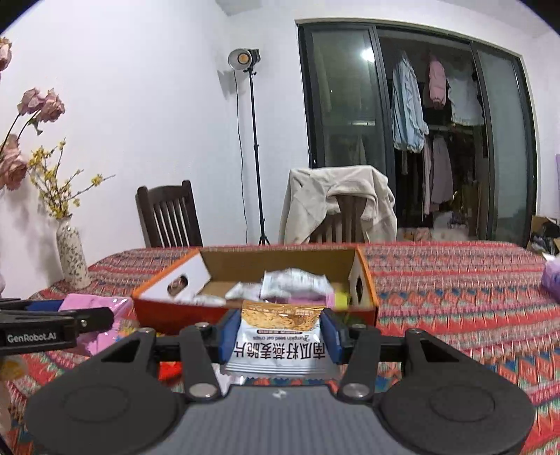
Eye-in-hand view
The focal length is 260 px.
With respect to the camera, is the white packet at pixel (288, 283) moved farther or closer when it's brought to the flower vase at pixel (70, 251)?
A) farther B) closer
A) farther
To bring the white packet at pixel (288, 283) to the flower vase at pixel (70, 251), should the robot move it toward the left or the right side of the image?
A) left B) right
A) left
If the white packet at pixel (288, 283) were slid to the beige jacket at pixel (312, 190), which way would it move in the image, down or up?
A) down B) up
B) up
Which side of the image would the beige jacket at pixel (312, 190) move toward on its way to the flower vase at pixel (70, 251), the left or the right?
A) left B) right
A) left
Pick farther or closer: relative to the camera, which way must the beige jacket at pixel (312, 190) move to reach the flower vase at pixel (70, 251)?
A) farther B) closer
B) closer
